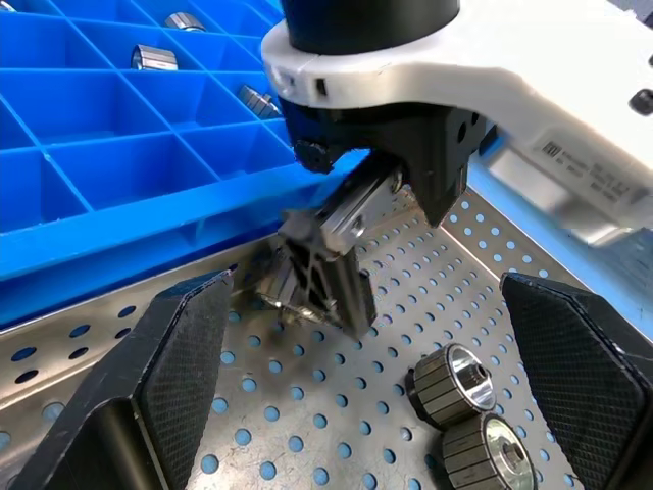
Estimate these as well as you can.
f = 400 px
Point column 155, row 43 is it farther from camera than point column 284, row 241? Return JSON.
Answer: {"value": true}
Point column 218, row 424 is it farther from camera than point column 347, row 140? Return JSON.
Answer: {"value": true}
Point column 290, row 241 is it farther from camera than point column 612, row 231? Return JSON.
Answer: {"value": true}
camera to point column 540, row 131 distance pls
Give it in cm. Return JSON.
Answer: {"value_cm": 7.8}
